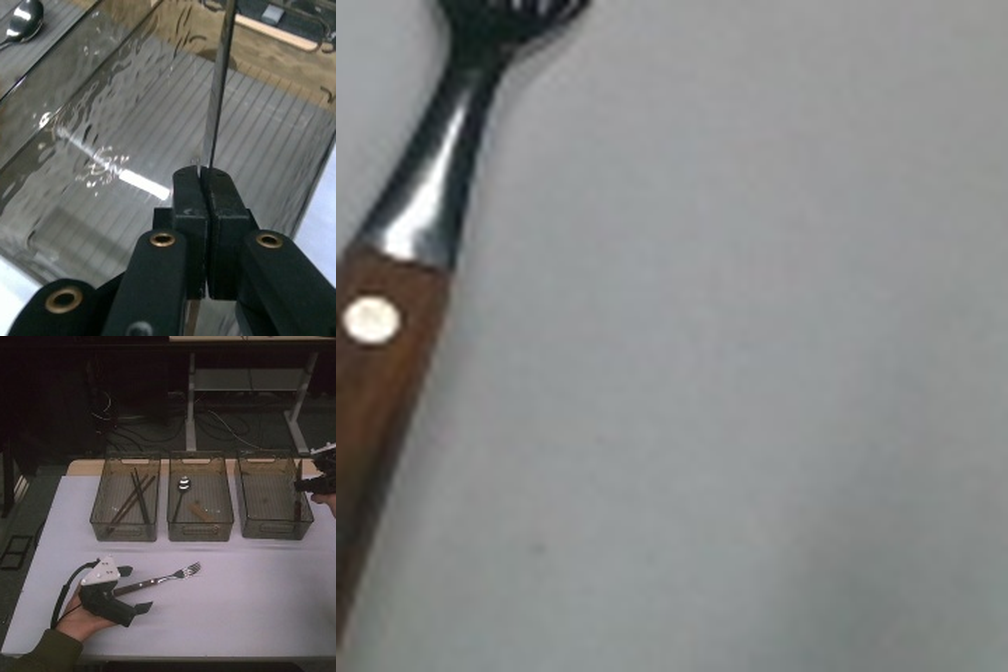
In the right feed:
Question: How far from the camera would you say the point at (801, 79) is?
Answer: Roughly 19.8 centimeters.

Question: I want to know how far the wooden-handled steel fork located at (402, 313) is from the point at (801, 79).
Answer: Roughly 7.4 centimeters.

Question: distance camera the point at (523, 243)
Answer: Roughly 17.1 centimeters.

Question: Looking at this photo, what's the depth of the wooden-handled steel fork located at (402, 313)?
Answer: Roughly 15.3 centimeters.

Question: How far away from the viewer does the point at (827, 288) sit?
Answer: Roughly 17.6 centimeters.

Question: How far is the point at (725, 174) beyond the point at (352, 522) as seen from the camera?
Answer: Roughly 4.6 centimeters.

